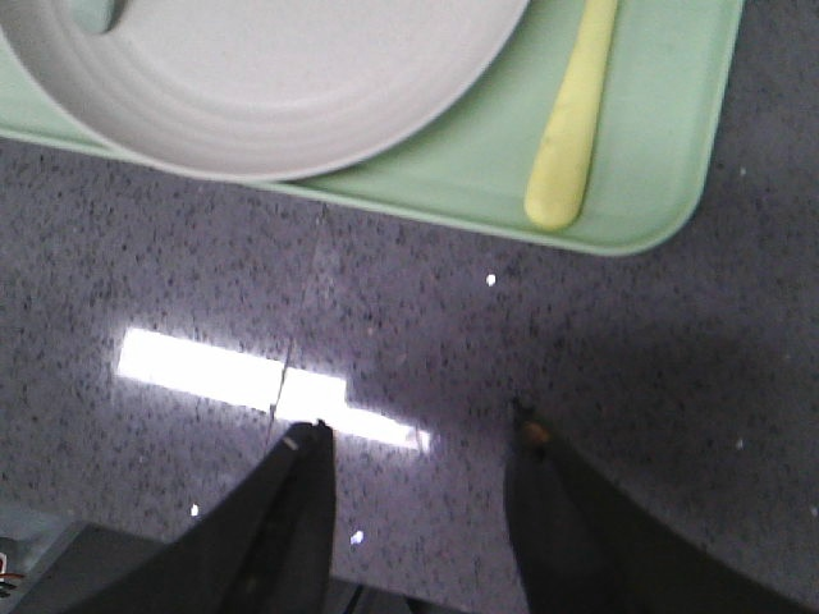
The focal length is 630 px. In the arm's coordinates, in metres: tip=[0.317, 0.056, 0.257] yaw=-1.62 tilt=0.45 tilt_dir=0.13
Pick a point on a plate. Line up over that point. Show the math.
Plate: pixel (269, 76)
Spot straight below the gripper: (449, 398)
Gap right in the image: about -0.071 m
Gap up in the image: about 0.138 m
Image right, in the arm's axes = (cos(yaw), sin(yaw)) = (cos(-1.62), sin(-1.62)) = (-0.049, -0.999)
Image up, in the arm's axes = (-sin(yaw), cos(yaw)) = (0.999, -0.049)
Move = gap right * image right + gap up * image up = -0.071 * (-0.049, -0.999) + 0.138 * (0.999, -0.049) = (0.141, 0.064) m
Target = tip + move = (0.317, 0.056) + (0.141, 0.064) = (0.458, 0.120) m
Distance to move = sqrt(0.141^2 + 0.064^2) = 0.155 m
Lined up already (within 0.02 m)? 0.155 >= 0.02, so no
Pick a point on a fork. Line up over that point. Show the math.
Fork: pixel (571, 114)
Spot straight below the gripper: (449, 398)
Gap right in the image: about 0.052 m
Gap up in the image: about 0.112 m
Image right, in the arm's axes = (cos(yaw), sin(yaw)) = (cos(-1.62), sin(-1.62)) = (-0.049, -0.999)
Image up, in the arm's axes = (-sin(yaw), cos(yaw)) = (0.999, -0.049)
Move = gap right * image right + gap up * image up = 0.052 * (-0.049, -0.999) + 0.112 * (0.999, -0.049) = (0.109, -0.057) m
Target = tip + move = (0.317, 0.056) + (0.109, -0.057) = (0.426, -0.001) m
Distance to move = sqrt(0.109^2 + (-0.057)^2) = 0.123 m
Lined up already (within 0.02 m)? 0.123 >= 0.02, so no
